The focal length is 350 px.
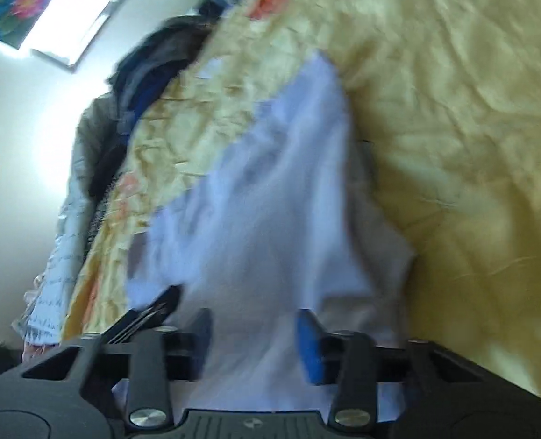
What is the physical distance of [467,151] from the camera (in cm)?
14.2

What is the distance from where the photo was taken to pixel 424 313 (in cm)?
13.0

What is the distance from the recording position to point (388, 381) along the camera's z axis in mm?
82

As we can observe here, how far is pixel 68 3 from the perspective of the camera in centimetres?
156.1

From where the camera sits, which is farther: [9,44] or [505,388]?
[9,44]

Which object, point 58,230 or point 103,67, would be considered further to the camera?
point 103,67

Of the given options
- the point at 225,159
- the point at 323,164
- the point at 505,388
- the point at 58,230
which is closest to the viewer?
the point at 505,388

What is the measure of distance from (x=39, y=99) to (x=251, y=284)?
2.04 meters

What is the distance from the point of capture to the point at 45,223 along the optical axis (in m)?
1.73

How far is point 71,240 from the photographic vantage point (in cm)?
87.1

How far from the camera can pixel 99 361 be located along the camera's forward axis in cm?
7.3

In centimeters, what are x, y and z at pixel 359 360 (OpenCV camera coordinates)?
(2.2, 3.4, 7.9)

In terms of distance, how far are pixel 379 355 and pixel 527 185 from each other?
96 millimetres

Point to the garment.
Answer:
(271, 202)

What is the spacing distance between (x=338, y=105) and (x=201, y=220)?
16.0cm

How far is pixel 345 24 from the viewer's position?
0.27 m

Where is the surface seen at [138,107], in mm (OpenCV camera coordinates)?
(-279, -244, 685)

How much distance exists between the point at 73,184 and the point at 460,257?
1136 millimetres
